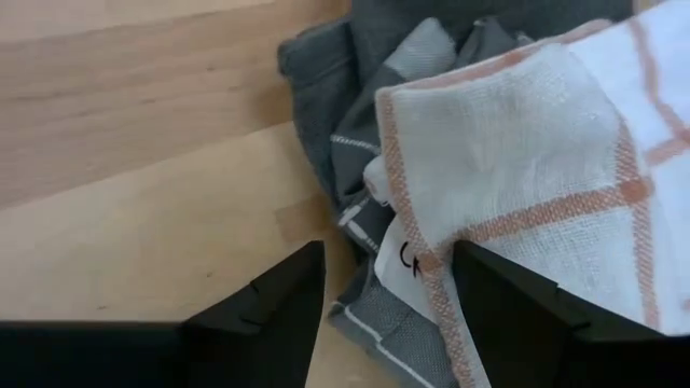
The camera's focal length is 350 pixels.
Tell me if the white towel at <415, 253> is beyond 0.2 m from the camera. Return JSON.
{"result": false}

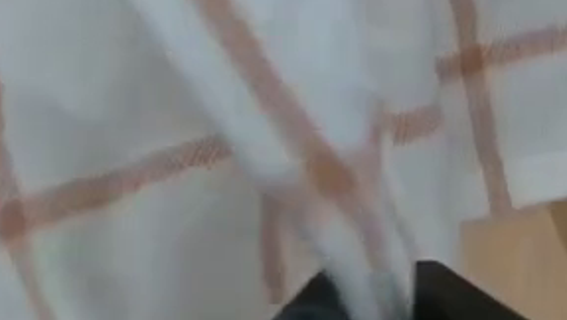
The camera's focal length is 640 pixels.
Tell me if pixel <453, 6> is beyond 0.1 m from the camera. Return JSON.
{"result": true}

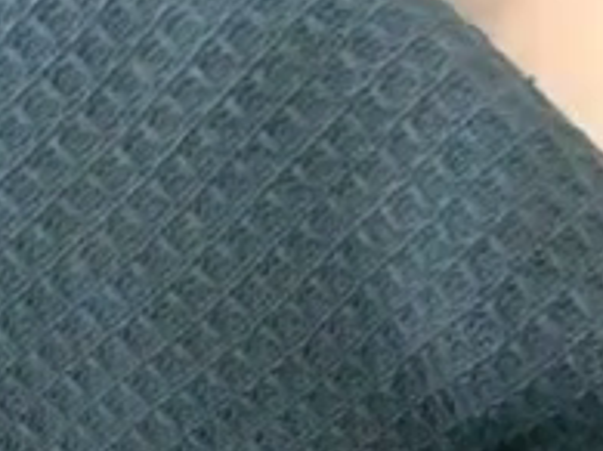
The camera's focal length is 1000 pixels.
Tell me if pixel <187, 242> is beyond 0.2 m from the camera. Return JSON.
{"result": false}

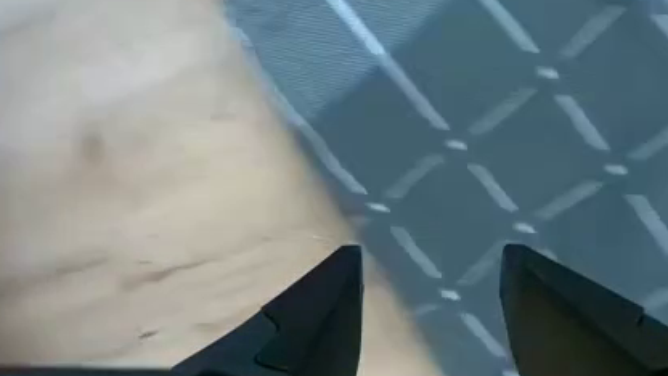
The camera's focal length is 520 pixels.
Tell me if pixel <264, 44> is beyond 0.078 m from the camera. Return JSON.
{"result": true}

